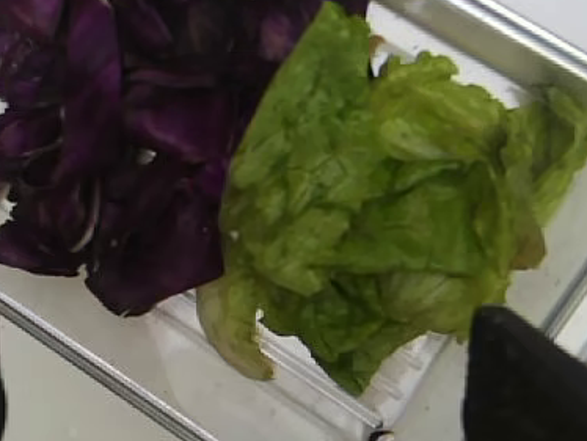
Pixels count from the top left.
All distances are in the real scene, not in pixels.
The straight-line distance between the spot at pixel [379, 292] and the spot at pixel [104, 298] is 80 mm.
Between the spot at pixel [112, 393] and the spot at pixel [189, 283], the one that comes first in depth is the spot at pixel [189, 283].
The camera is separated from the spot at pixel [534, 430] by 101 mm.
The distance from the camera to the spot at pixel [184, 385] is 254 mm.
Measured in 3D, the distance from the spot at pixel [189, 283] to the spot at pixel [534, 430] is 136 mm.
